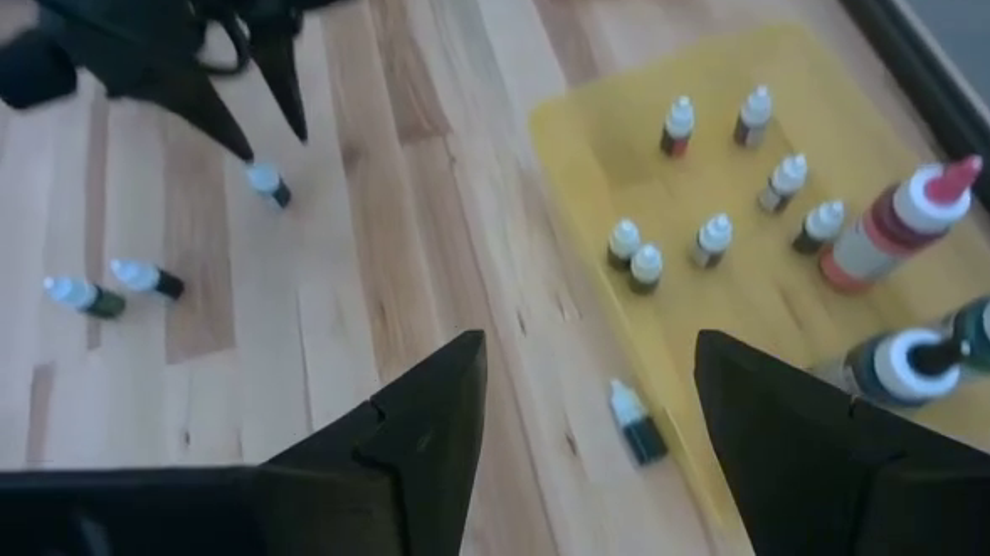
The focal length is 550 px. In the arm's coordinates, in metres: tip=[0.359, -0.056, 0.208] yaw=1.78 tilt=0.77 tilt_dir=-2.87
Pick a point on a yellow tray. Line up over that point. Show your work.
Yellow tray: at (760, 298)
Spot straight below the gripper: (580, 446)
Error right in the image ≈ 0.112 m
Error up in the image ≈ 0.087 m
Image right, in the arm's axes = (cos(yaw), sin(yaw)) = (cos(1.78), sin(1.78)) = (-0.208, 0.978)
Image up, in the arm's axes = (-sin(yaw), cos(yaw)) = (-0.978, -0.208)
Move = error right · image right + error up · image up = 0.112 · (-0.208, 0.978) + 0.087 · (-0.978, -0.208) = (-0.108, 0.091) m
Goal = tip + move = (0.359, -0.056) + (-0.108, 0.091) = (0.251, 0.035) m
Length of the move = √((-0.108)² + 0.091²) = 0.141 m
Lined up already (within 0.02 m)? 0.141 ≥ 0.02, so no
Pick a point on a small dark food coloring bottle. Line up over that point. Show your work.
Small dark food coloring bottle: at (84, 296)
Spot straight below the gripper: (580, 446)
Error right in the image ≈ -0.304 m
Error up in the image ≈ 0.084 m
Image right, in the arm's axes = (cos(yaw), sin(yaw)) = (cos(1.78), sin(1.78)) = (-0.208, 0.978)
Image up, in the arm's axes = (-sin(yaw), cos(yaw)) = (-0.978, -0.208)
Move = error right · image right + error up · image up = -0.304 · (-0.208, 0.978) + 0.084 · (-0.978, -0.208) = (-0.019, -0.315) m
Goal = tip + move = (0.359, -0.056) + (-0.019, -0.315) = (0.340, -0.371) m
Length of the move = √((-0.019)² + (-0.315)²) = 0.316 m
Lined up already (within 0.02 m)? 0.316 ≥ 0.02, so no
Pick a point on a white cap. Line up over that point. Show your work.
White cap: at (136, 272)
Spot straight below the gripper: (580, 446)
Error right in the image ≈ -0.270 m
Error up in the image ≈ 0.097 m
Image right, in the arm's axes = (cos(yaw), sin(yaw)) = (cos(1.78), sin(1.78)) = (-0.208, 0.978)
Image up, in the arm's axes = (-sin(yaw), cos(yaw)) = (-0.978, -0.208)
Move = error right · image right + error up · image up = -0.270 · (-0.208, 0.978) + 0.097 · (-0.978, -0.208) = (-0.039, -0.284) m
Goal = tip + move = (0.359, -0.056) + (-0.039, -0.284) = (0.320, -0.340) m
Length of the move = √((-0.039)² + (-0.284)²) = 0.287 m
Lined up already (within 0.02 m)? 0.287 ≥ 0.02, so no
